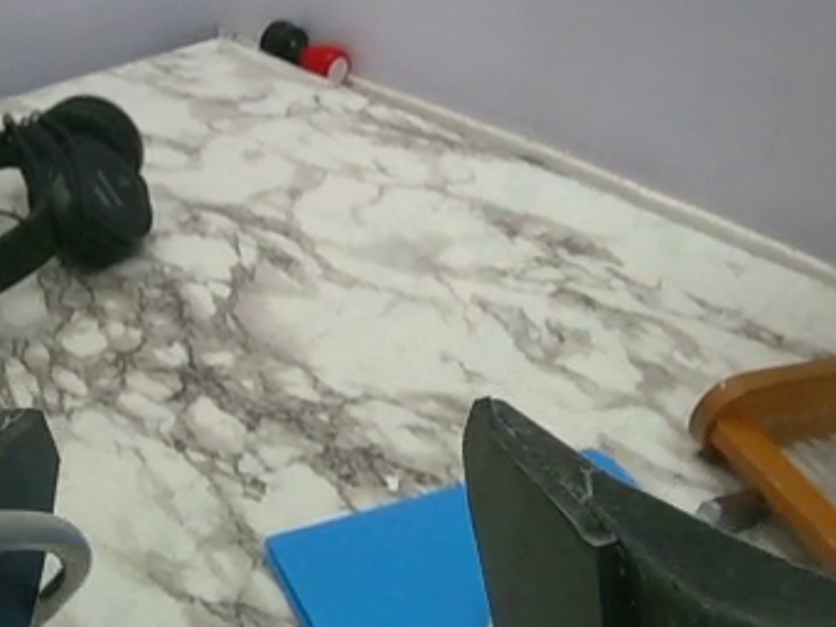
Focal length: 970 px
Horizontal direction for moving the blue board at (382, 581) to the black headphones? (left/right) -> Left
To land on the blue board at (382, 581), should the black headphones move up or down on screen? -> Down
Does a 0.2 m forward stroke of the gripper carry the fingertips past the black headphones? Answer yes or no. -> No
